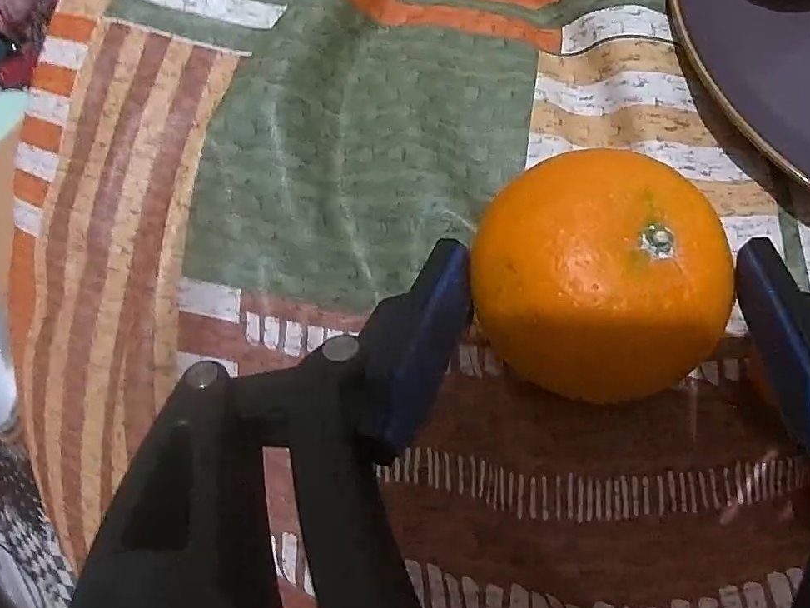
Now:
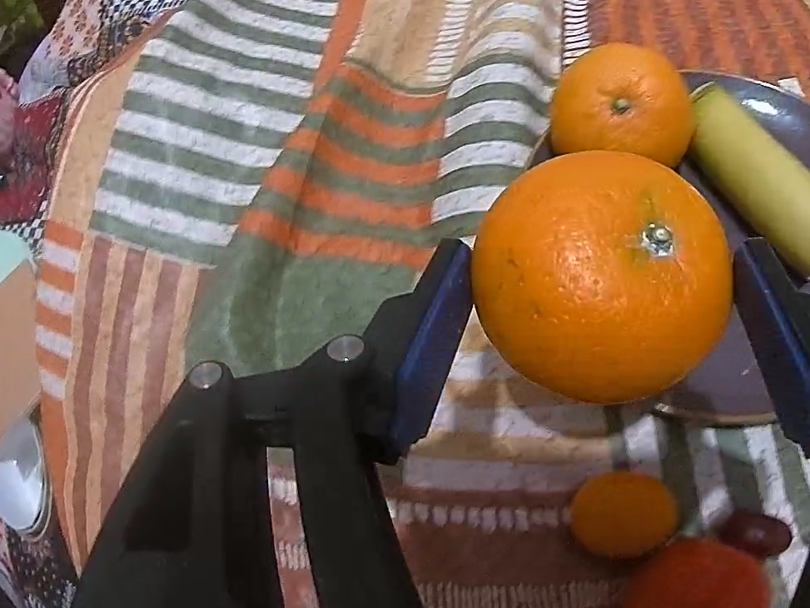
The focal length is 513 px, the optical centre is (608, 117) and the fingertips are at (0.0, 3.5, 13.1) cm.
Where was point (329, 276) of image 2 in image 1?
[423, 48]
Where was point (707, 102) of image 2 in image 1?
out of view
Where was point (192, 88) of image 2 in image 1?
out of view
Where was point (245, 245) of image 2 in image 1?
[313, 2]
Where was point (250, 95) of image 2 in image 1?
out of view
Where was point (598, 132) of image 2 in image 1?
out of view
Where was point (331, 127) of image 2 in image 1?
out of view
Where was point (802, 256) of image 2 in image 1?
out of view
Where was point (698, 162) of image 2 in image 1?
out of view
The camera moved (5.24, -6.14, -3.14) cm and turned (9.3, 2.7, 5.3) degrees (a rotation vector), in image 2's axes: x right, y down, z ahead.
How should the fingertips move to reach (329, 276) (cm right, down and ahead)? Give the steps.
Match in image 1: (423, 48)
Lens distortion: too large to triangulate
Depth ≈ 19.6 cm
Right of the camera ≈ -12.4 cm
Down from the camera ≈ 7.1 cm
From the fingertips = (right, down, depth) - fingertips = (-12.4, 7.1, 19.6) - (0.0, 3.5, 13.1) = (-12.4, 3.6, 6.5) cm
If I closed now, would that point be between the fingertips? no
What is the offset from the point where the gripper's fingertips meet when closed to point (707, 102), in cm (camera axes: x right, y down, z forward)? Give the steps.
Match in image 1: out of view, so can't triangulate
Depth ≈ 26.0 cm
Right of the camera = (x - centre x) × depth / focal length = (707 - 608) × 26.0 / 513 = 5.0 cm
Down from the camera = (y - centre y) × depth / focal length = (102 - 117) × 26.0 / 513 = -0.8 cm
From the fingertips = (right, down, depth) - fingertips = (5.0, -0.8, 26.0) - (0.0, 3.5, 13.1) = (5.0, -4.3, 12.9) cm
If I closed now, would that point be between the fingertips? no
